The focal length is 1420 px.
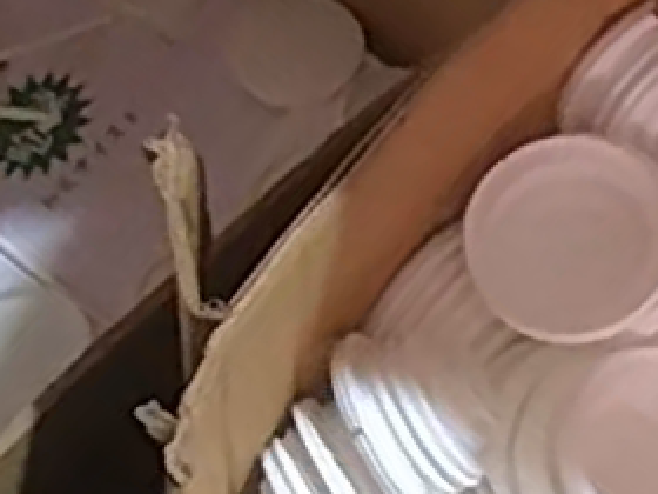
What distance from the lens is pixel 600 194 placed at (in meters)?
0.51

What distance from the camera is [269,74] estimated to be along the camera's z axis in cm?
86.9

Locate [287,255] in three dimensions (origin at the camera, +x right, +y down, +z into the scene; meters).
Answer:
(-0.012, 0.002, 0.430)

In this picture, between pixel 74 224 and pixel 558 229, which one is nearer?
pixel 558 229

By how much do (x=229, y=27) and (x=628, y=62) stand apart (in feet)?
1.25

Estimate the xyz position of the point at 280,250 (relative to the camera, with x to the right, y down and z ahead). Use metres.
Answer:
(-0.015, 0.001, 0.430)

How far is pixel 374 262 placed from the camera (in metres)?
0.50

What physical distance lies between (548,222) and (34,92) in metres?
0.43

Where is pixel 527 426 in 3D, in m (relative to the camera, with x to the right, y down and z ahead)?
(0.072, 0.065, 0.524)

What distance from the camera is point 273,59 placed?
86.9cm

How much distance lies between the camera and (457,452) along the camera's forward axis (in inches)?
19.30

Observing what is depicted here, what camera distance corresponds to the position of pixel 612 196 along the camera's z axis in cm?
50.6

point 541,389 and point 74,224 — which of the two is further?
point 74,224

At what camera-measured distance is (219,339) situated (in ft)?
1.37

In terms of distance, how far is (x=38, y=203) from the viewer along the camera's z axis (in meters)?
0.82

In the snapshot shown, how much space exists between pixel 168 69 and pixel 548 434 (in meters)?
0.41

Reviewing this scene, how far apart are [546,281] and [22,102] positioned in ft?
1.43

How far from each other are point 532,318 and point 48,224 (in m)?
0.40

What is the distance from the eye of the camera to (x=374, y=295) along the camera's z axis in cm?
53.2

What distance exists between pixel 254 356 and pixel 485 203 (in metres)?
0.12
